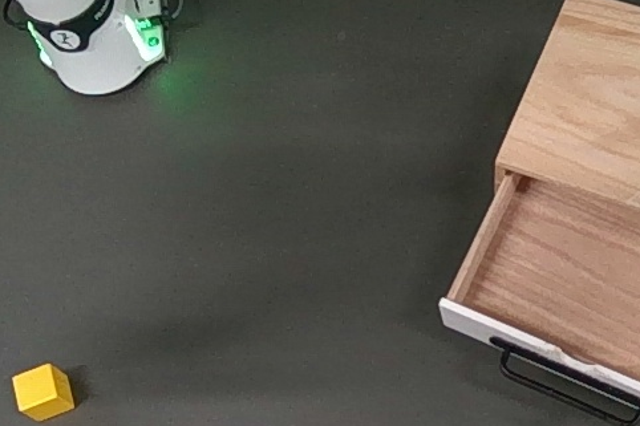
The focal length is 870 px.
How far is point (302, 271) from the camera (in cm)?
115.5
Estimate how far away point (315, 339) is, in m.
1.122
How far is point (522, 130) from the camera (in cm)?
97.1
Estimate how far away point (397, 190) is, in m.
1.194
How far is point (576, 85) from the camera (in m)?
0.986
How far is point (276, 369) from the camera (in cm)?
110.9
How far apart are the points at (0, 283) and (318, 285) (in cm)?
43.1
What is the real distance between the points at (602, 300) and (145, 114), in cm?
71.8
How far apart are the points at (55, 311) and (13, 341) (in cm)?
6.4
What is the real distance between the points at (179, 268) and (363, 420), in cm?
33.0
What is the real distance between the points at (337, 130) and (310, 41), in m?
0.158
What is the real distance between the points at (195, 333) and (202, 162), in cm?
25.7
